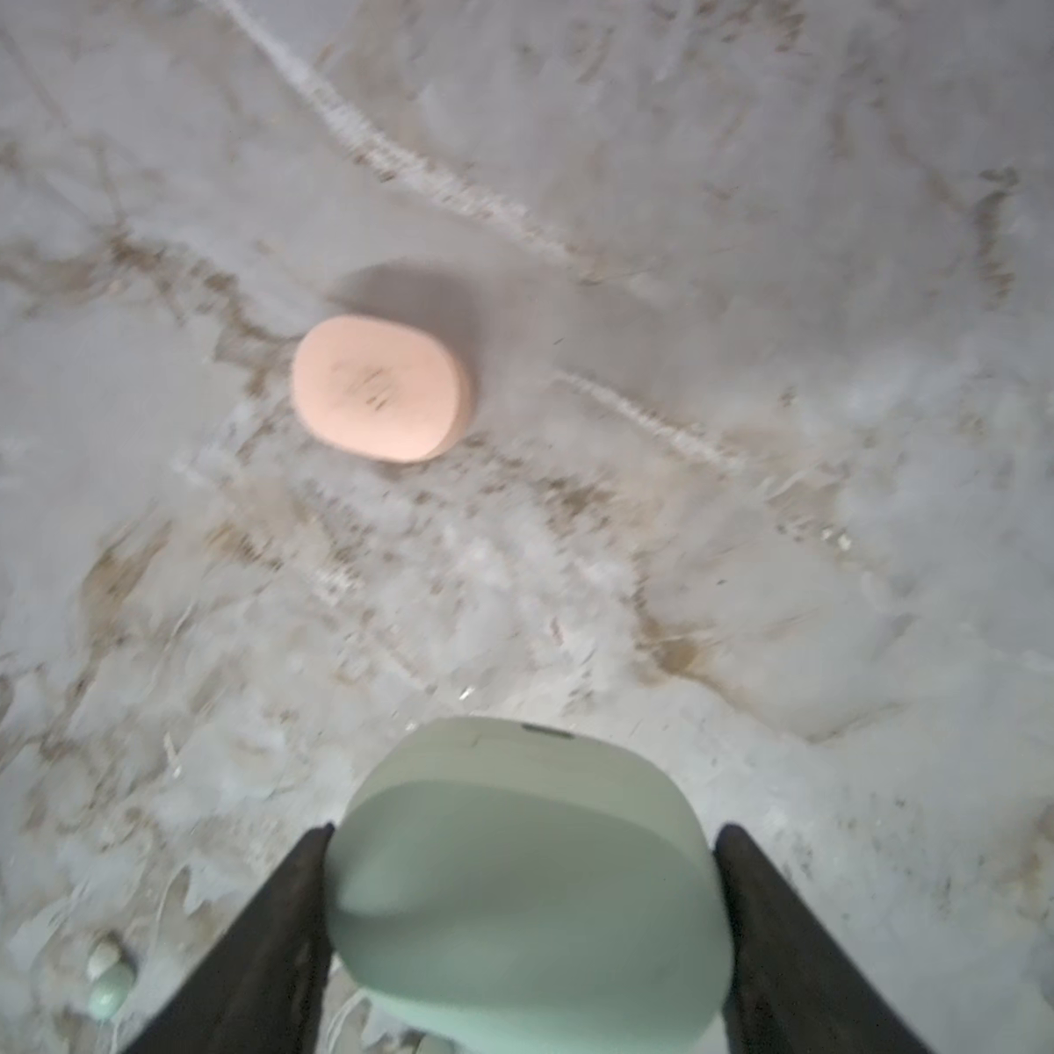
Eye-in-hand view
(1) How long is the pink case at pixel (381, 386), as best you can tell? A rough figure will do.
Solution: 62 millimetres.
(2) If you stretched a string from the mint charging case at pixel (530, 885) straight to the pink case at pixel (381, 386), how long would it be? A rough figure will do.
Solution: 148 millimetres.
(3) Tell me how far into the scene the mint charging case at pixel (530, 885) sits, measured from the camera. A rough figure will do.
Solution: 77 millimetres.
